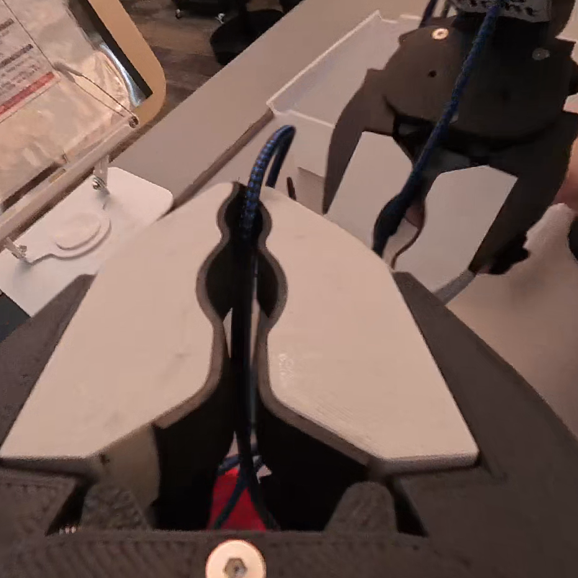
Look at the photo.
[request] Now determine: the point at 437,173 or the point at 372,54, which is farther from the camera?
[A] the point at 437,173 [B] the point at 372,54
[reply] [B] the point at 372,54
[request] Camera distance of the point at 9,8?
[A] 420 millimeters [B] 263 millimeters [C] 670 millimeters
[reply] [A] 420 millimeters
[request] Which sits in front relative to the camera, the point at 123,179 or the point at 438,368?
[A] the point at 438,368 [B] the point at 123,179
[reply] [A] the point at 438,368
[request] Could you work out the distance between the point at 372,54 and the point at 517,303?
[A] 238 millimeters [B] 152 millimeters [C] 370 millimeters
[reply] [C] 370 millimeters
